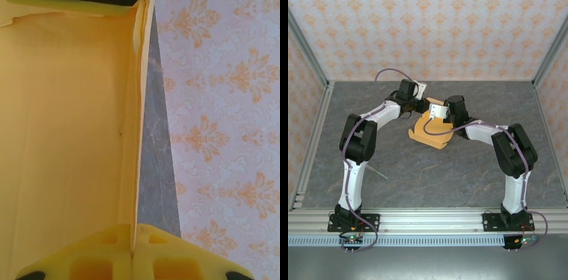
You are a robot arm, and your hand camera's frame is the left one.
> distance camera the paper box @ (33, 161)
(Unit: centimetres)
It's about 15.8 centimetres away.
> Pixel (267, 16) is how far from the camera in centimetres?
Its depth is about 30.2 centimetres.
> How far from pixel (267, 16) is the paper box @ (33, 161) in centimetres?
Roughly 27.7 centimetres.
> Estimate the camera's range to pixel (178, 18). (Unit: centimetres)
It's roughly 34.6 centimetres from the lens.
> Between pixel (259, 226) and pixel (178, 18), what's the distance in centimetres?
Just about 27.3 centimetres.
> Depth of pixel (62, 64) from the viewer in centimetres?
Roughly 16.0 centimetres.
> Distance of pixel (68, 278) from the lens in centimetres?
It's 6.4 centimetres away.
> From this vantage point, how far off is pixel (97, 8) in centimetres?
Close to 8.1 centimetres.
